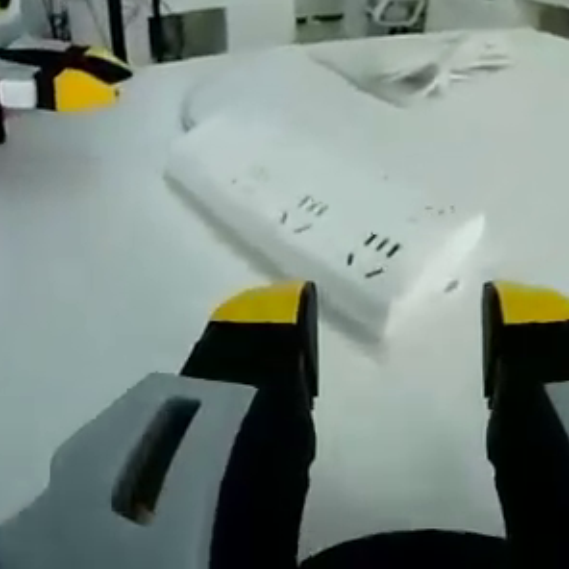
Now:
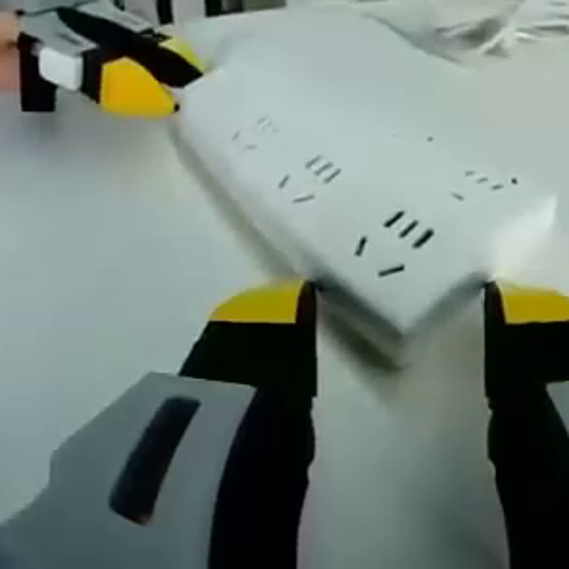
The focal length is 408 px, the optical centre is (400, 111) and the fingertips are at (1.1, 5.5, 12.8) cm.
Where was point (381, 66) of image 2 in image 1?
[335, 112]
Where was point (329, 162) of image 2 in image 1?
[317, 201]
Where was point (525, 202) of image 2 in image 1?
[460, 223]
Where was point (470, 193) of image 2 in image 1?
[421, 217]
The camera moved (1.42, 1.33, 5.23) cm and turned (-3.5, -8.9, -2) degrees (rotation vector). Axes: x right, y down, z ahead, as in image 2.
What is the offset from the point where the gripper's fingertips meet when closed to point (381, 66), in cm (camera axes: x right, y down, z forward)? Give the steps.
Same point in image 1: (335, 112)
Lens distortion: small
With the camera's turn undone = (335, 112) rotated by (3.5, 8.9, 2) degrees = (399, 86)
Disparity in y = 86 − 66 = 20 px
Pixels from centre = 86 − 111 = -25 px
Depth = (focal length × move down − pixels from centre × move ahead) ÷ disparity = (408 × 1.33 − (-25) × 5.23) ÷ 20 = (542.64 − (-130.75)) ÷ 20 = 673.39 ÷ 20 = 33.7 cm
Right of the camera = (x − centre x) × depth ÷ focal length = (381 − 400) × 33.7 ÷ 408 = -1.6 cm
Down from the camera = (y − centre y) × depth ÷ focal length = (66 − 111) × 33.7 ÷ 408 = -3.7 cm
Offset = (right, down, depth) − fingertips = (-1.6, -3.7, 33.7) − (1.1, 5.5, 12.8) = (-2.7, -9.2, 20.9) cm
Between the fingers? no
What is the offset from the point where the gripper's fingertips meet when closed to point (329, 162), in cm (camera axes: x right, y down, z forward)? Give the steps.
Same point in image 1: (317, 201)
Lens distortion: too large to triangulate
Depth by eye ≈ 15.5 cm
Right of the camera = (x − centre x) × depth ÷ focal length = (329 − 400) × 15.5 ÷ 408 = -2.7 cm
Down from the camera = (y − centre y) × depth ÷ focal length = (162 − 111) × 15.5 ÷ 408 = 1.9 cm
Offset = (right, down, depth) − fingertips = (-2.7, 1.9, 15.5) − (1.1, 5.5, 12.8) = (-3.8, -3.6, 2.7) cm
Between the fingers? no
